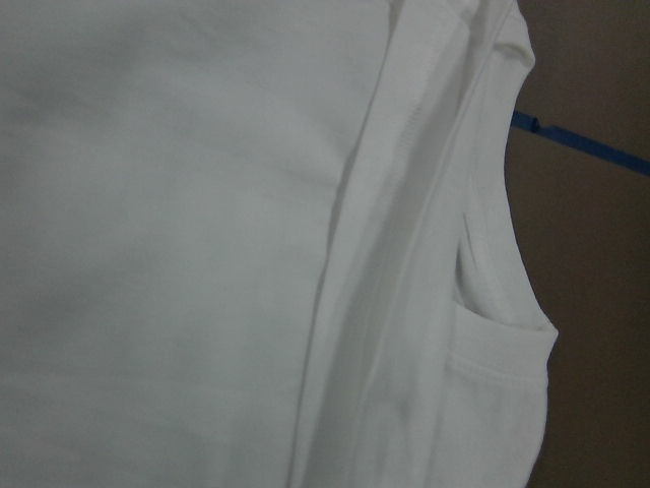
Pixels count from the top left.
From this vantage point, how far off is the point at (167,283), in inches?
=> 6.4
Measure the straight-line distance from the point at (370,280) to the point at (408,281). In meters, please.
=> 0.018
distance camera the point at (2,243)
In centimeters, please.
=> 14.7
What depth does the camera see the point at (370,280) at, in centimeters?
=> 19.2
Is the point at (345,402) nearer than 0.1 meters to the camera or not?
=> No
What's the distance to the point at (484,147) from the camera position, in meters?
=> 0.225
